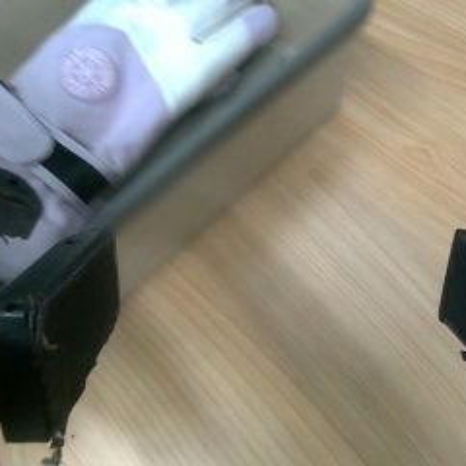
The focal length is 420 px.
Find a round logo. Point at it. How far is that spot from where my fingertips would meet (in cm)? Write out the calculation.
Where the fingertips would meet: pixel (271, 257), depth ≈ 11.2 cm
Round logo: pixel (90, 72), depth ≈ 22.2 cm
Forward = object depth - fingertip depth = 22.2 - 11.2 = 11.0 cm
Right of the fingertips ≈ -8.7 cm
Down from the fingertips ≈ -9.1 cm
Total distance = √(forward² + right² + down²) = √(11.0² + (-8.7)² + (-9.1)²) = 16.7 cm
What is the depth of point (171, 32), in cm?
23.3
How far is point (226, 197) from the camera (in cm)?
25.0
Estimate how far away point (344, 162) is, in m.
0.27
